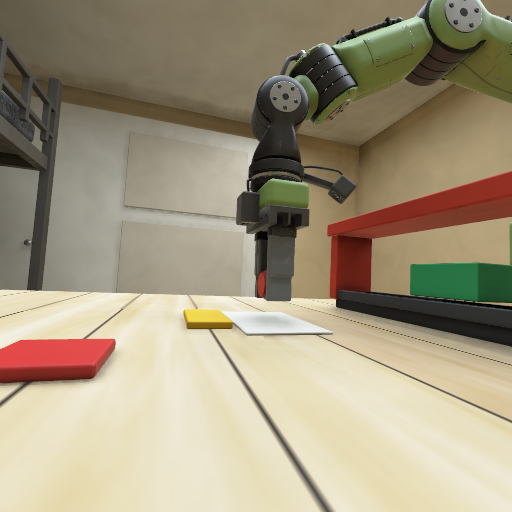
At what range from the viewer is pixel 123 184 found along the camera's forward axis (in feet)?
9.75

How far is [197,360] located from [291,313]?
0.27 m

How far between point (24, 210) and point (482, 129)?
4.19 m

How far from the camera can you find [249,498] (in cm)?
7.0

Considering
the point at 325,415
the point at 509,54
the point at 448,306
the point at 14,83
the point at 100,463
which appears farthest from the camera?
the point at 14,83

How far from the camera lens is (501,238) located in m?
2.19

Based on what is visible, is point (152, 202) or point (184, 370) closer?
point (184, 370)

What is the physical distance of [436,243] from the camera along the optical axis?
272.3cm

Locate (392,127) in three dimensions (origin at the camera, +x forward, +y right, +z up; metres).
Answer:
(3.400, 1.641, 1.545)

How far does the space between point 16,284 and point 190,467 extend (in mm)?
3424

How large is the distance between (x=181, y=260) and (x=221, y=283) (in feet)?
1.67

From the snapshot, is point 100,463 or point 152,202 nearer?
point 100,463

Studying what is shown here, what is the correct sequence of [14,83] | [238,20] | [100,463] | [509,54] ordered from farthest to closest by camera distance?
[14,83] → [238,20] → [509,54] → [100,463]

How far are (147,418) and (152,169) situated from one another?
128.81 inches

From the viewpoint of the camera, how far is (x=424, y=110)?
2.97 metres

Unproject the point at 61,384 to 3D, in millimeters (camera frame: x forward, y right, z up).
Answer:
(131, -90, -60)

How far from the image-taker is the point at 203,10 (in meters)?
2.05

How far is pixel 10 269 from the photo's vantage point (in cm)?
265.6

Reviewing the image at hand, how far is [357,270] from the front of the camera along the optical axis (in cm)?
55.2

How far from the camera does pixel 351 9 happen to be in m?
1.99

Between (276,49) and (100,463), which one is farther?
(276,49)

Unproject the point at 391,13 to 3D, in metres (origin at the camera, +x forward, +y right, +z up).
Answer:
(2.002, 0.959, 1.717)

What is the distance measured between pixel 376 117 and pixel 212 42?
2.00 m
